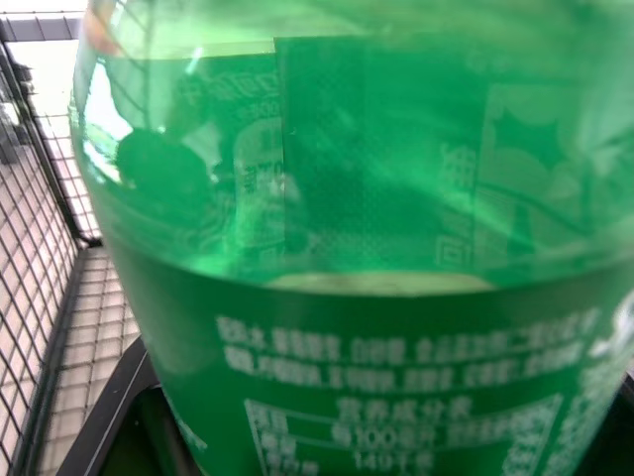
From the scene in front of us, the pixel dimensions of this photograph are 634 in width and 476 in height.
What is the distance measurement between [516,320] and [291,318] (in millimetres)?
30

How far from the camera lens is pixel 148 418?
2.52 inches

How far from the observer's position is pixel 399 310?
50 millimetres

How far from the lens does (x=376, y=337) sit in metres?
0.051

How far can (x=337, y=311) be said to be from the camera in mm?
50

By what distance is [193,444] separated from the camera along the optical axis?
0.215ft

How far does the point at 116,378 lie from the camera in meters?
0.064

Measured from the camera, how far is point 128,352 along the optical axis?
2.67 inches

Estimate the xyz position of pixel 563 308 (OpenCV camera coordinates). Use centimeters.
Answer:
(3.3, 0.9, 5.2)

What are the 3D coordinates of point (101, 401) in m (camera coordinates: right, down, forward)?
(-0.035, 0.026, 0.062)

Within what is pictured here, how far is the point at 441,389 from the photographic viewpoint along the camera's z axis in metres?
0.053

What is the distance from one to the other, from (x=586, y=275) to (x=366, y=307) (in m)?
0.033

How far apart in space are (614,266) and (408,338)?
0.039 meters

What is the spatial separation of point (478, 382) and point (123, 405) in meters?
0.054

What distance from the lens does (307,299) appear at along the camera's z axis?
1.98 inches

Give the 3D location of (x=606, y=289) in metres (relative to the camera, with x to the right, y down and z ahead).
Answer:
(0.041, 0.007, 0.054)
